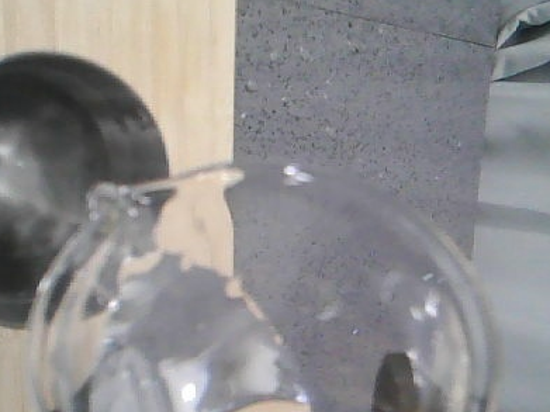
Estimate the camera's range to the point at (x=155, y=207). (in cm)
The point at (x=155, y=207) sits about 8.9cm away.
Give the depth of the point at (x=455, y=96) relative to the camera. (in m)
0.542m from the camera.
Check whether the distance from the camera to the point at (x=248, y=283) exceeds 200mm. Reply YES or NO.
NO
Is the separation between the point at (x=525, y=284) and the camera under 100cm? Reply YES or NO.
YES
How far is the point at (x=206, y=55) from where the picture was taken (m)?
The point at (x=206, y=55) sits about 0.313m away.
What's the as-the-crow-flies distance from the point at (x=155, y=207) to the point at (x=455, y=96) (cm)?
approx 48.6cm
